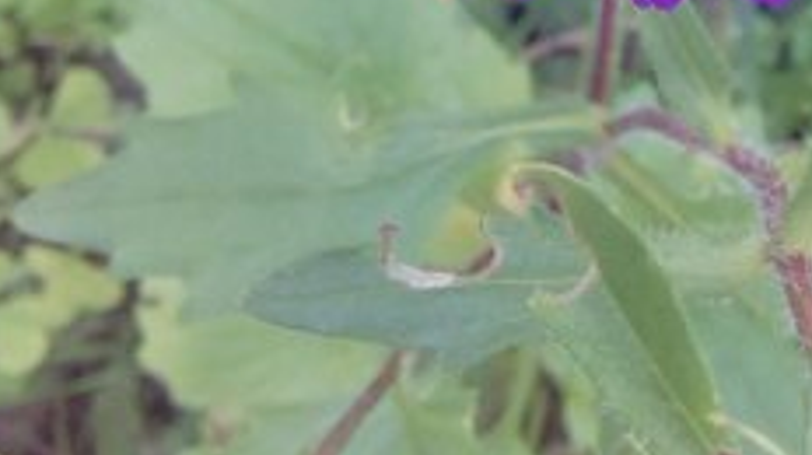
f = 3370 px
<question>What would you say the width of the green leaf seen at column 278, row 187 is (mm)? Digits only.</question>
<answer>13</answer>
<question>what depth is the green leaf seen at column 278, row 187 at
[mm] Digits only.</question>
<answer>215</answer>
